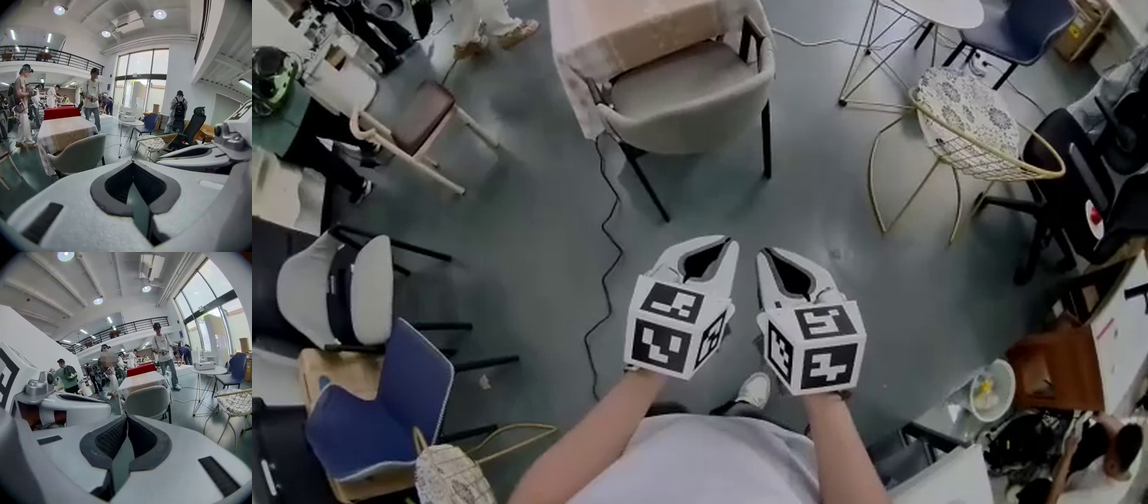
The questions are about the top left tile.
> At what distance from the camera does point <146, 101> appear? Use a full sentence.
Measured from the camera, point <146, 101> is 391.7 cm away.
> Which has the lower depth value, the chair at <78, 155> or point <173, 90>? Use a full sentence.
Between the chair at <78, 155> and point <173, 90>, the one that comes first in depth is the chair at <78, 155>.
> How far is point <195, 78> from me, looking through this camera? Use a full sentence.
In camera coordinates, point <195, 78> has a depth of 181.1 cm.
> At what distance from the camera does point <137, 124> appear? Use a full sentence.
The camera is separated from point <137, 124> by 121.9 cm.
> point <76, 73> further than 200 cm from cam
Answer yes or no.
yes
